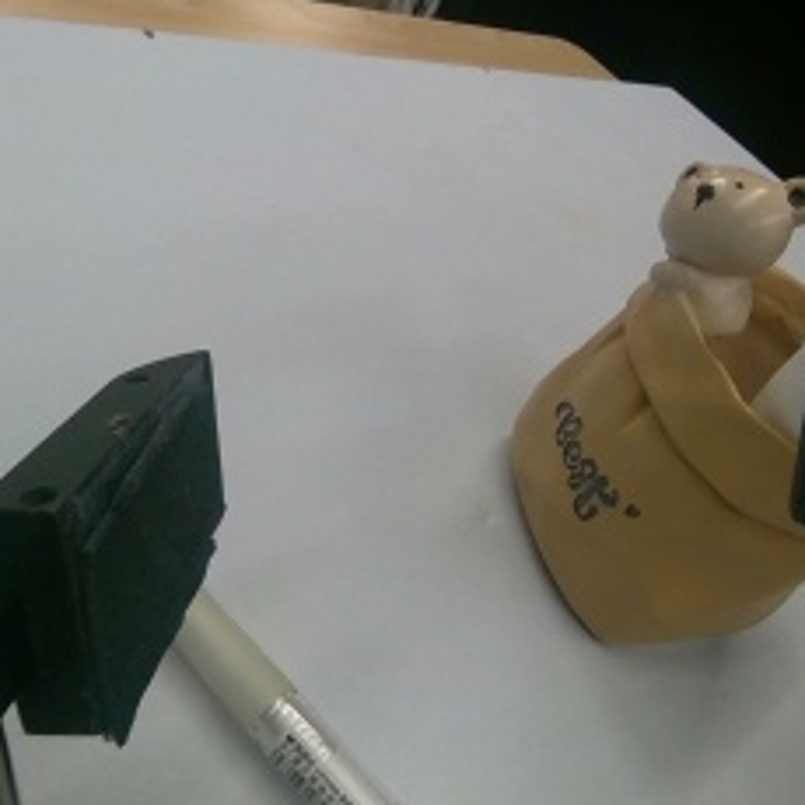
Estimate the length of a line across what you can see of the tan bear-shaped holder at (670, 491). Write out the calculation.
Real size: about 10.2 cm
Edges: (670, 197), (670, 638)
Size in pixels = 638 - 197 = 441 px
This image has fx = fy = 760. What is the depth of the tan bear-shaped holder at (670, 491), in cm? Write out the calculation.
Distance = focal length * real size / size in pixels = 760 * 10.2 / 441 = 17.6 cm
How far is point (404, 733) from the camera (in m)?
0.157
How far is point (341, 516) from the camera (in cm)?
18.8
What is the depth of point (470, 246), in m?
0.302
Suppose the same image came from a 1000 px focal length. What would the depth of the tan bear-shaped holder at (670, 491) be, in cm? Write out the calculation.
Distance = focal length * real size / size in pixels = 1000 * 10.2 / 441 = 23.1 cm
